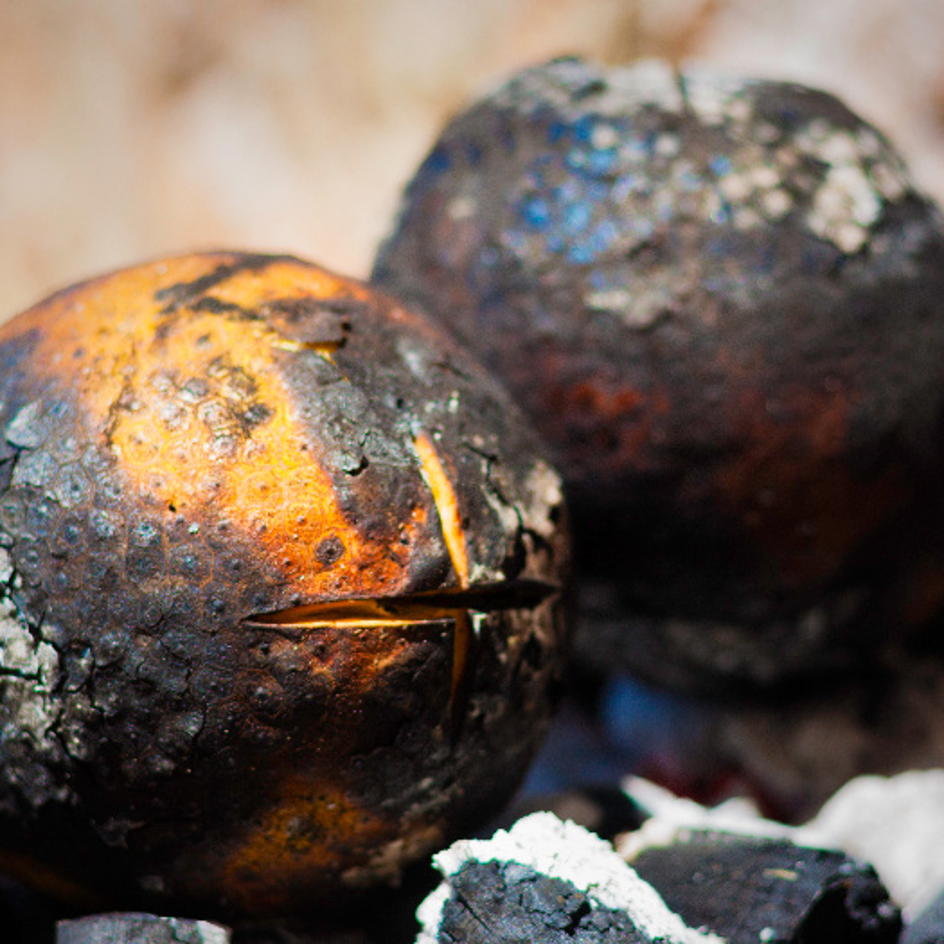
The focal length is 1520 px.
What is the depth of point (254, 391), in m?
0.163
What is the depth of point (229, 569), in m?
0.156
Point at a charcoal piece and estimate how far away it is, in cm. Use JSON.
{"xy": [768, 889], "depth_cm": 17.3}
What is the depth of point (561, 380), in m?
0.206
